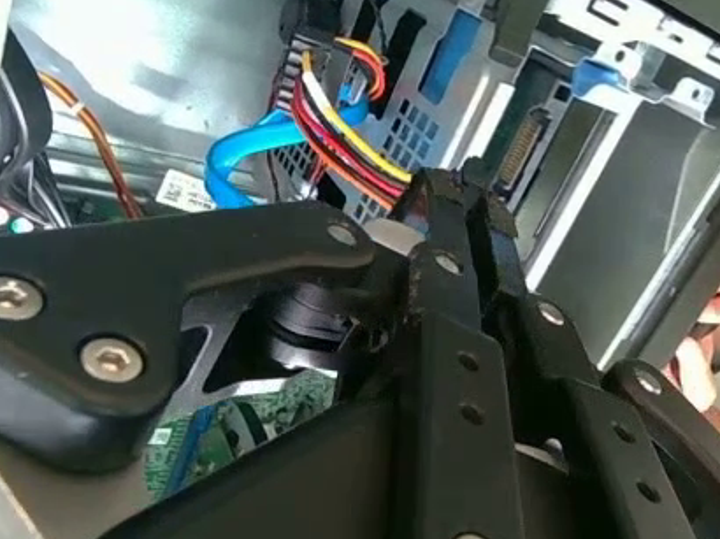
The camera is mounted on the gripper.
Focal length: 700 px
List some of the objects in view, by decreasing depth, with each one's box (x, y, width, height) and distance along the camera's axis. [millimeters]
blue cable: [165, 406, 53, 91]; 365 mm
orange wire: [40, 72, 104, 147]; 262 mm
blue cable: [205, 100, 164, 109]; 192 mm

